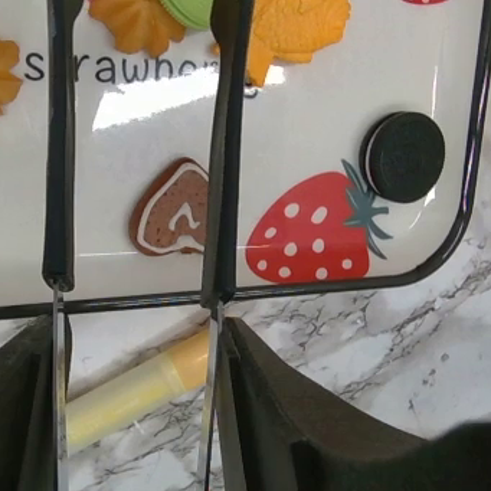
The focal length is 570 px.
Reading the photo row by row from the top, which of the yellow tube located at 101,412 or the brown heart cookie located at 169,215 would you reach first?
(A) the brown heart cookie
(B) the yellow tube
(A)
With a gradient filter shading the lower part of the frame, which of the yellow tube located at 101,412 or the brown heart cookie located at 169,215 receives heavier shading?
(A) the yellow tube
(B) the brown heart cookie
(A)
If a marble started at the brown heart cookie located at 169,215 and rolled straight toward the right edge of the photo, would it cross the photo's centre line?
(A) no
(B) yes
(B)
